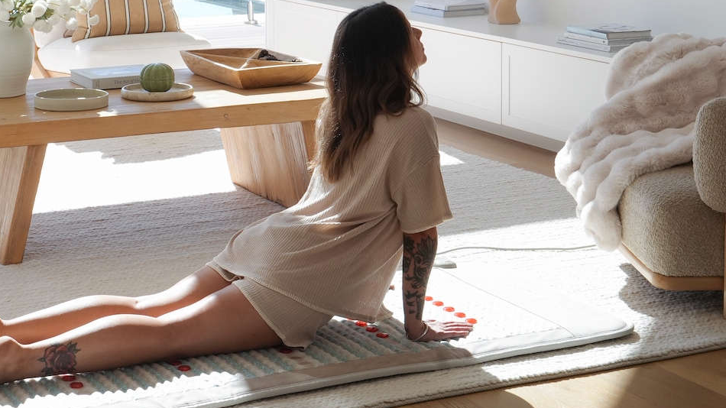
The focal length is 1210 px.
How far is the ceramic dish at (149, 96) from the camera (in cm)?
399.4
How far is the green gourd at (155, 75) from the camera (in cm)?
402.7
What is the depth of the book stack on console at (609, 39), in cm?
480.1
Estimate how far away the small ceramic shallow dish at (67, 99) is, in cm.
377.5
